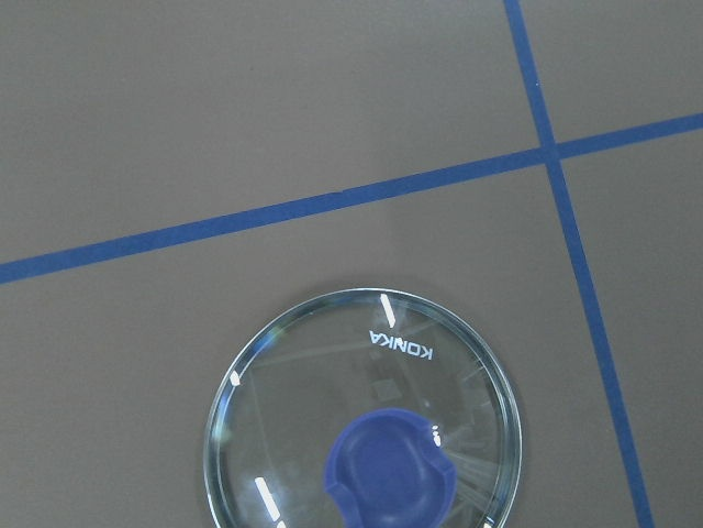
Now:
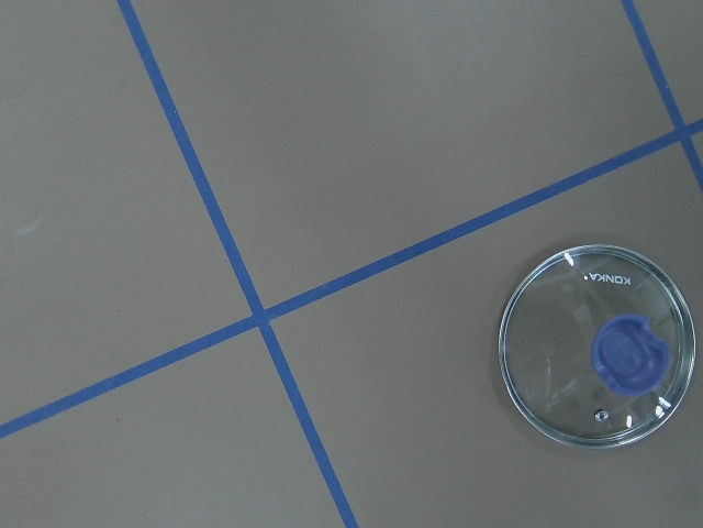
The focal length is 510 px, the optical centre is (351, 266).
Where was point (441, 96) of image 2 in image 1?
[199, 23]
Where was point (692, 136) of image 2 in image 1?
[563, 161]
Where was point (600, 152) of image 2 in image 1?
[427, 156]
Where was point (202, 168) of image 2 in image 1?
out of view
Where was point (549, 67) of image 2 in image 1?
[374, 20]
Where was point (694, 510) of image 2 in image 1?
out of view
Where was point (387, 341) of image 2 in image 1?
[29, 389]
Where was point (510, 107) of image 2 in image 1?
[304, 63]
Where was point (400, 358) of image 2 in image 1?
[46, 419]
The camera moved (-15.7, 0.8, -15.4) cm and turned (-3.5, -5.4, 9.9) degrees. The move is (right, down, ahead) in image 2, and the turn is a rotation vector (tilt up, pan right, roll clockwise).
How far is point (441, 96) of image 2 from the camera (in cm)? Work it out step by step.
Same point in image 1: (199, 23)
Lens distortion: small
Without the rotation = (199, 23) rotated by (3.5, 5.4, -9.9) degrees = (204, 17)
Disparity in x = 204 - 441 = -237 px
Pixels from centre = 204 - 351 = -147 px
Depth = (focal length · move right - pixels from centre · move ahead) / disparity = (510 · (-15.7) - (-147) · (-15.4)) / (-237) = (-8007 - 2263.8) / (-237) = -10270.8 / (-237) = 43.3 cm
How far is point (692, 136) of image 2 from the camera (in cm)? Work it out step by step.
Same point in image 1: (563, 161)
Lens distortion: small
Without the rotation = (563, 161) rotated by (3.5, 5.4, -9.9) degrees = (600, 81)
Disparity in x = 600 - 692 = -92 px
Pixels from centre = 600 - 351 = 249 px
Depth = (focal length · move right - pixels from centre · move ahead) / disparity = (510 · (-15.7) - 249 · (-15.4)) / (-92) = (-8007 - (-3834.6)) / (-92) = -4172.4 / (-92) = 45.4 cm
